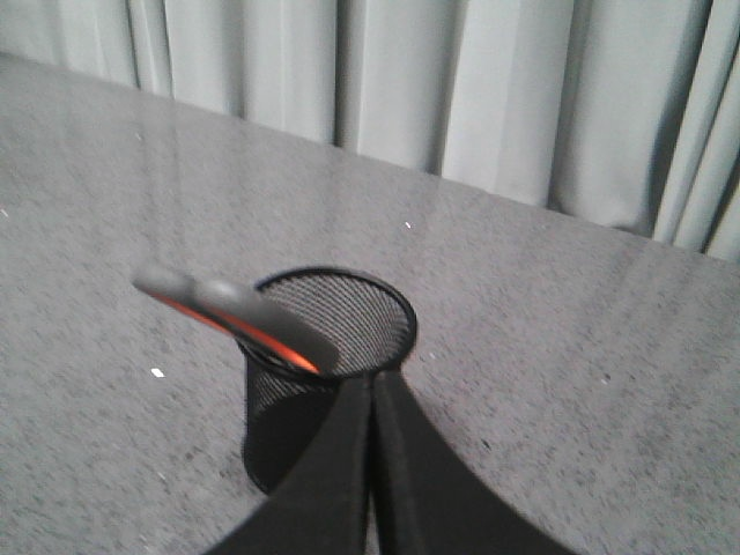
**In this picture, how far from the camera is the surface at <139, 527>?**
The camera is 10.9 inches from the surface at <139, 527>.

**Quick one: the surface at <502, 374> or the surface at <655, 83>, which is farther out from the camera?**
That's the surface at <655, 83>.

**Measure the surface at <139, 527> to the surface at <708, 282>, straight line.**
Somewhere around 20.4 inches.

**How far off is the surface at <708, 282> from whoever took this picture?**
Approximately 21.3 inches.

**How far off is the surface at <490, 220> from whoever took this picture?**
Estimated at 23.9 inches.

